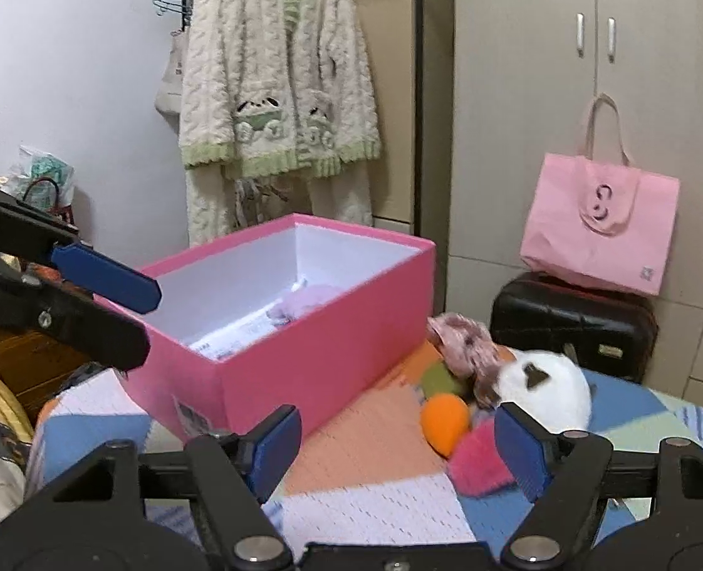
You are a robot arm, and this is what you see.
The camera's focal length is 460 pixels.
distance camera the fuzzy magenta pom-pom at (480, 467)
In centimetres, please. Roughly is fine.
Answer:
29 centimetres
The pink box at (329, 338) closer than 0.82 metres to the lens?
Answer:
Yes
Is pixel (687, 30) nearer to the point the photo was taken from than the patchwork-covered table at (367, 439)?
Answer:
No
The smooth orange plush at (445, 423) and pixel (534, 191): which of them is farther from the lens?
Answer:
Pixel (534, 191)
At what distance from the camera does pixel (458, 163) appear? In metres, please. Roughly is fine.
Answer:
1.13 metres
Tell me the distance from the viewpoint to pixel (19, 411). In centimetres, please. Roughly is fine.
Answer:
89 centimetres
